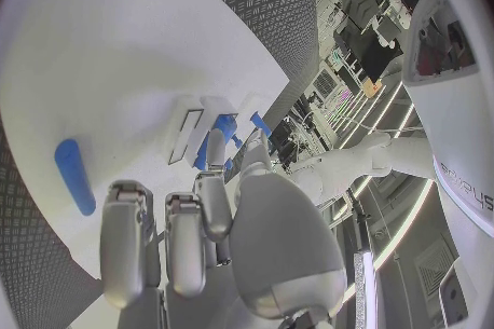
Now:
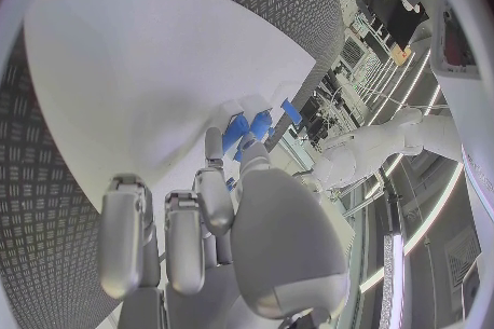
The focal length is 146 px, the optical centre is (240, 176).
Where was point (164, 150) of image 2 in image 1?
[117, 135]
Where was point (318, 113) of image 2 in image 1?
[290, 138]
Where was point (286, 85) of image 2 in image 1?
[257, 97]
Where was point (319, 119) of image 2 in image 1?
[291, 143]
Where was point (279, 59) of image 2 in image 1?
[251, 66]
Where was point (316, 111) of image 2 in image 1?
[288, 136]
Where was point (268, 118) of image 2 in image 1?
[233, 124]
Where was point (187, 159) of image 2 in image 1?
[144, 154]
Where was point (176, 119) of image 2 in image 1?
[133, 100]
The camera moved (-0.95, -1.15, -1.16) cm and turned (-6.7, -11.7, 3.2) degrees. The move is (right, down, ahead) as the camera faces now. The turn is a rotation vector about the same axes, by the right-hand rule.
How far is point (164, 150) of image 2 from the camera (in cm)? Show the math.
Match in image 1: (117, 135)
Lens distortion: too large to triangulate
Depth by eye: about 9.9 cm
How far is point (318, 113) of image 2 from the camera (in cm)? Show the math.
Match in image 1: (290, 138)
Lens distortion: too large to triangulate
Depth by eye: about 151.3 cm
